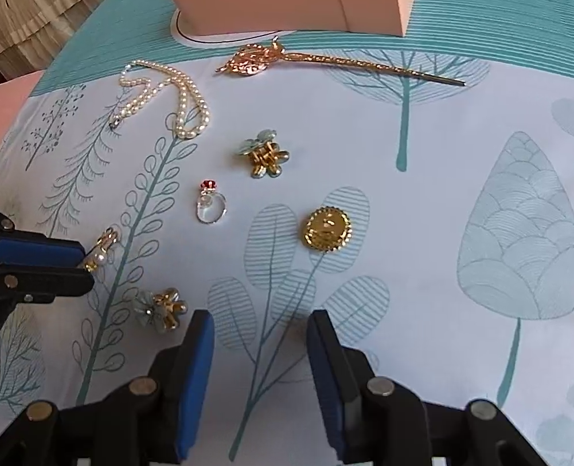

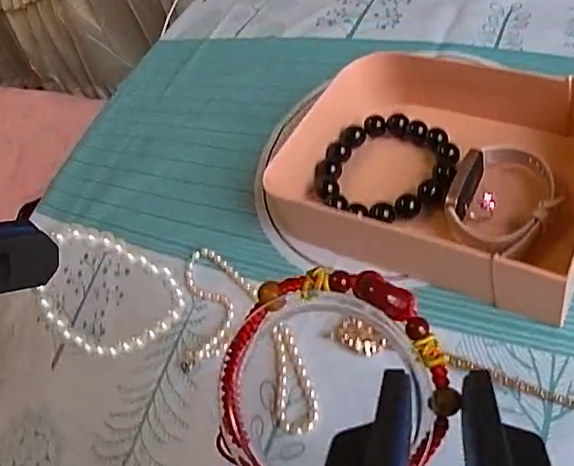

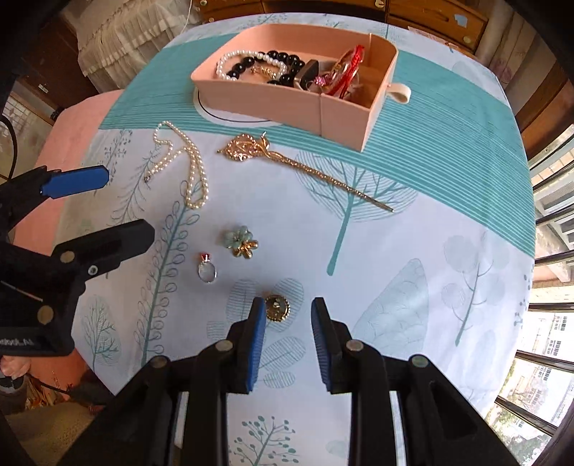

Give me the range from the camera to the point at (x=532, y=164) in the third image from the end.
128 millimeters
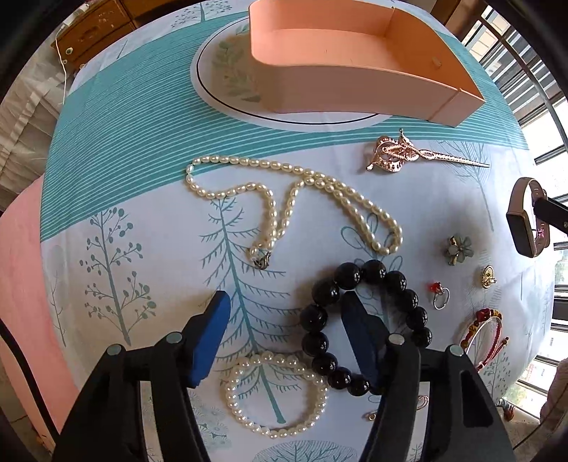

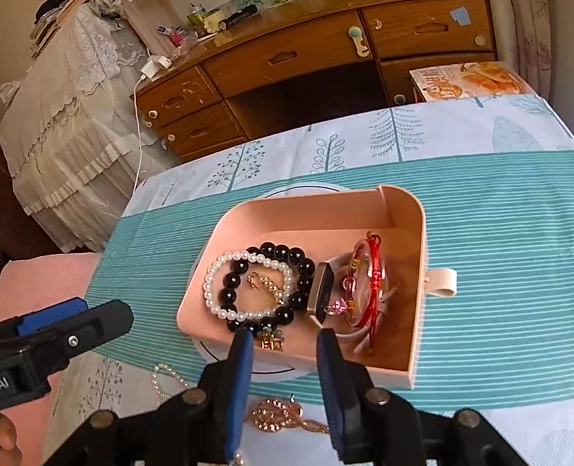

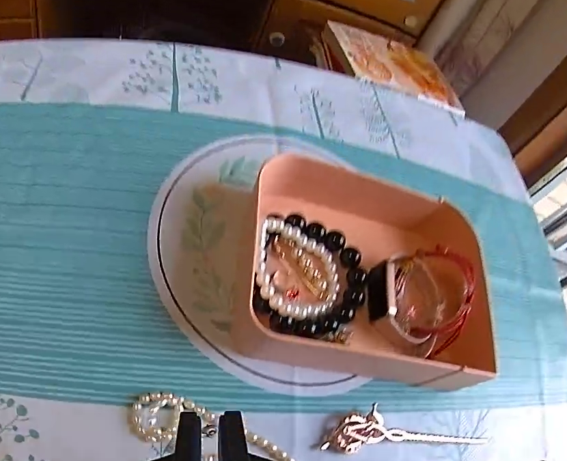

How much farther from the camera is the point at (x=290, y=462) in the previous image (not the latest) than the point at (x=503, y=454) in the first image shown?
111 millimeters
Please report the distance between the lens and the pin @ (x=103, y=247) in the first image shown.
180 millimeters
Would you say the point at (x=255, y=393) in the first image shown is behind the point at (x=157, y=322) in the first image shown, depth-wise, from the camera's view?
No
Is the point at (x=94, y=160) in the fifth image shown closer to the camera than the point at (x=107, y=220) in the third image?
No
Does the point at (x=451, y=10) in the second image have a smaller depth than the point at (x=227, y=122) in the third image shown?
No
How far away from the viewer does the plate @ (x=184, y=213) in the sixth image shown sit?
281 millimeters
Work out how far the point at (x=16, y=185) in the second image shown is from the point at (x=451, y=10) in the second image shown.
697 millimeters
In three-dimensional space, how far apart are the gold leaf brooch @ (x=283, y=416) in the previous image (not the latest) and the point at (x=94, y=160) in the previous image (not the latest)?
1351 millimeters
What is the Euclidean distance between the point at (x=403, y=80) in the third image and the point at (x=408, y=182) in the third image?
142 millimeters
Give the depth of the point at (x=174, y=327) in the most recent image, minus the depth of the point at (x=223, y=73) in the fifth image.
-617 millimeters
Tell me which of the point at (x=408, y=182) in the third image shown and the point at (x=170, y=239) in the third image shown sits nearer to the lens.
The point at (x=408, y=182) in the third image shown
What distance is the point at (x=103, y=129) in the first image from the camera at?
235 millimeters
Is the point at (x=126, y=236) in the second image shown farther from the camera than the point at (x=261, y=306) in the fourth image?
Yes
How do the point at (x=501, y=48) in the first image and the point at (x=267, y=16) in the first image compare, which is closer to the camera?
The point at (x=501, y=48) in the first image
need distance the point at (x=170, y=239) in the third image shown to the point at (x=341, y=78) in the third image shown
194 millimeters
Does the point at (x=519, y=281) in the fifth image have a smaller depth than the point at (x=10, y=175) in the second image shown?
Yes
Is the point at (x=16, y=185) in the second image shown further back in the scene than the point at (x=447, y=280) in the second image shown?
Yes
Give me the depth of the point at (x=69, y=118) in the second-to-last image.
1048 millimeters
